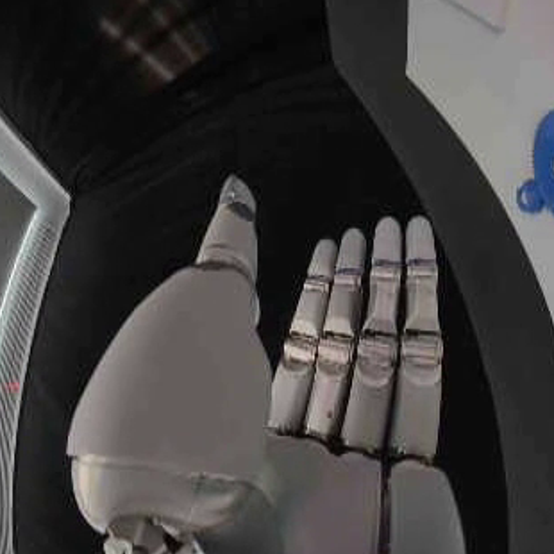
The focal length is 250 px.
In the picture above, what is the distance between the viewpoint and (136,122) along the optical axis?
1.060 meters

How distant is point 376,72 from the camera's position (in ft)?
1.304

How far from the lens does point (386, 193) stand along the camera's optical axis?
718 mm

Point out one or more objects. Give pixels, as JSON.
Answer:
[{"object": "board", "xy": [499, 25]}]

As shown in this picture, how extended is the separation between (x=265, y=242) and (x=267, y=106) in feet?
1.865

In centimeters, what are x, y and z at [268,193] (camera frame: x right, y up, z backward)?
(-2.5, 22.8, -81.9)

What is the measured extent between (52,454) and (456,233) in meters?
1.475

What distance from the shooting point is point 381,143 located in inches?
30.98

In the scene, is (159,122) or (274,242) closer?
(274,242)

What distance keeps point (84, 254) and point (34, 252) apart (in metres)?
0.452

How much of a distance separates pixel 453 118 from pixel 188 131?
114.6 centimetres

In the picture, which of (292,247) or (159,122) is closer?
(292,247)

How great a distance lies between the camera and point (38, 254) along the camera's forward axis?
1015 millimetres

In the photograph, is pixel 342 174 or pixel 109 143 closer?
pixel 342 174

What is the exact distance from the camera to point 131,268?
0.873 m

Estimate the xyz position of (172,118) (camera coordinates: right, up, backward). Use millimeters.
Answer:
(-528, 672, -1105)

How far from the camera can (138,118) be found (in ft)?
3.449

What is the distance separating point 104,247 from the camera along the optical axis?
3.191ft
